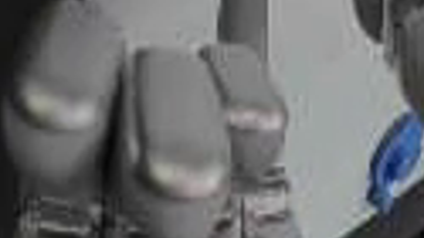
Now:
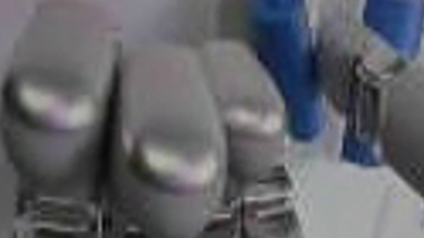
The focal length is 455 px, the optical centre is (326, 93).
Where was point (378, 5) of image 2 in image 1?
out of view
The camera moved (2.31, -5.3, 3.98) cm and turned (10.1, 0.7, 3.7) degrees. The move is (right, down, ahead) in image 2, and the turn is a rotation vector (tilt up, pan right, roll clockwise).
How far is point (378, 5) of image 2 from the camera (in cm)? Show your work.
Match in image 1: out of view, so can't triangulate
Estimated depth ~ 16.0 cm
